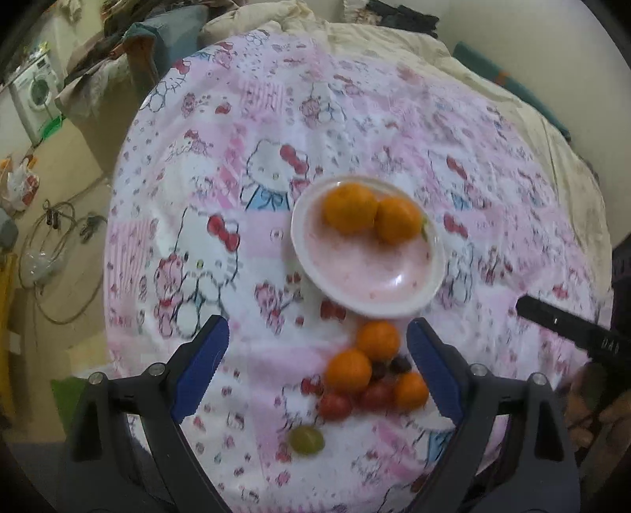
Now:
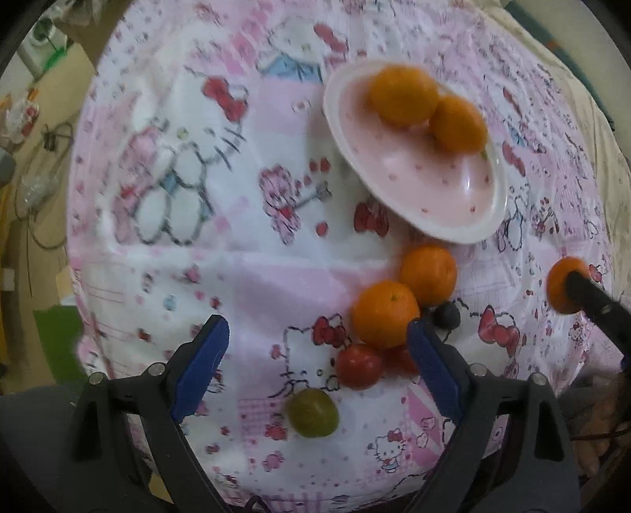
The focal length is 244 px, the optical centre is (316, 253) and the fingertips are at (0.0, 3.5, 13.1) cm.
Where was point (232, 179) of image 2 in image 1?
[237, 295]
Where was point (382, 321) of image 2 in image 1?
[344, 375]
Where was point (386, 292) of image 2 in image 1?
[345, 357]
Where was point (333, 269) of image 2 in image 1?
[311, 346]
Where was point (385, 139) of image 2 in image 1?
[340, 247]
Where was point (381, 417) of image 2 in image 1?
[359, 442]
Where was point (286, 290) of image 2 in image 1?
[281, 362]
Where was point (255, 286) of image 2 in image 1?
[260, 361]
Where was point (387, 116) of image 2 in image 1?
[340, 228]
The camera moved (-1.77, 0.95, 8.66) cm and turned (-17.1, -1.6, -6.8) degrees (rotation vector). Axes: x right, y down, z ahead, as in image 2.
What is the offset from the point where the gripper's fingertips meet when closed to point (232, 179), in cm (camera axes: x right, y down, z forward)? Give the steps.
Same point in image 1: (237, 295)
Lens distortion: too large to triangulate
Depth ≈ 13.6 cm
Right of the camera ≈ -5.1 cm
Down from the camera ≈ -4.5 cm
From the fingertips = (right, down, depth) - fingertips = (-5.1, -4.5, 13.6) - (0.0, 3.5, 13.1) = (-5.1, -8.0, 0.5) cm
Between the fingers? no
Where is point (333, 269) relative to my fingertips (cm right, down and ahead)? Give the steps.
Same point in image 1: (311, 346)
Lens distortion: too large to triangulate
Depth ≈ 15.7 cm
Right of the camera = (x - centre x) × depth / focal length = (333 - 316) × 15.7 / 244 = 1.1 cm
Down from the camera = (y - centre y) × depth / focal length = (269 - 253) × 15.7 / 244 = 1.0 cm
From the fingertips = (right, down, depth) - fingertips = (1.1, 1.0, 15.7) - (0.0, 3.5, 13.1) = (1.1, -2.5, 2.6) cm
Between the fingers? no
